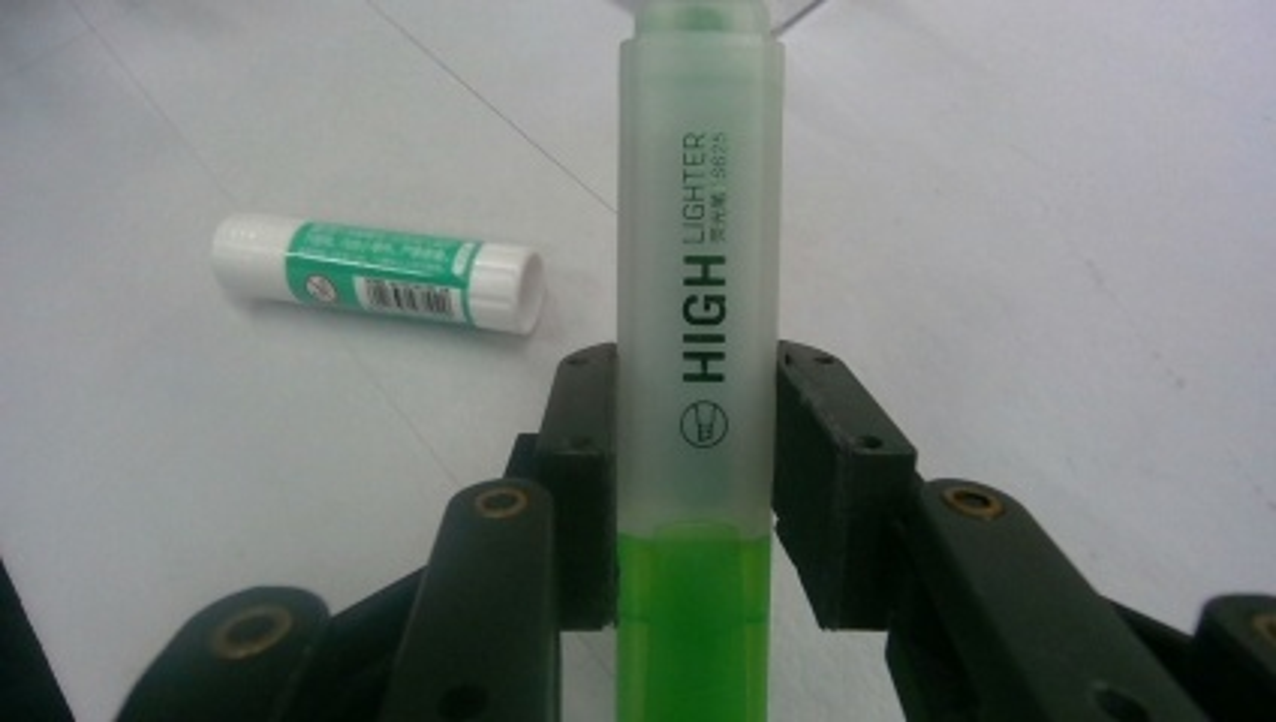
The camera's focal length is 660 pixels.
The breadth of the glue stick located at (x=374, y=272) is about 2.4 centimeters.
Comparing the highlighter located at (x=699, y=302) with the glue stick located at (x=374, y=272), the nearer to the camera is the highlighter.
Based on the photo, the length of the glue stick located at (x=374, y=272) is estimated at 9.7 centimeters.
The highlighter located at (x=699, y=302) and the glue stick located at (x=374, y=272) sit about 13.2 centimeters from each other.
